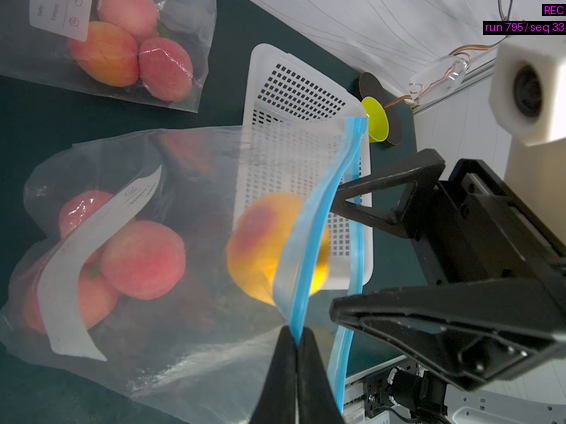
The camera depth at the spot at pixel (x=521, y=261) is 0.103 meters.
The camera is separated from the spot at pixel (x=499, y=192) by 0.130 meters.
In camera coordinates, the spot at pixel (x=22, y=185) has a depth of 0.291 meters.
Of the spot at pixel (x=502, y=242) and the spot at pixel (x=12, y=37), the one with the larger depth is the spot at pixel (x=12, y=37).
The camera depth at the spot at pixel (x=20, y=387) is 0.272 meters.
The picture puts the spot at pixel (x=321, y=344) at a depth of 0.342 meters.
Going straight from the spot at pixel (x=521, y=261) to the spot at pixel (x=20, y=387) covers 0.434 meters.
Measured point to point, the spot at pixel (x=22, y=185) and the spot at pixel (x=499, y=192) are 0.441 meters apart.
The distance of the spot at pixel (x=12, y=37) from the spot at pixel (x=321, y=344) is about 0.514 meters.
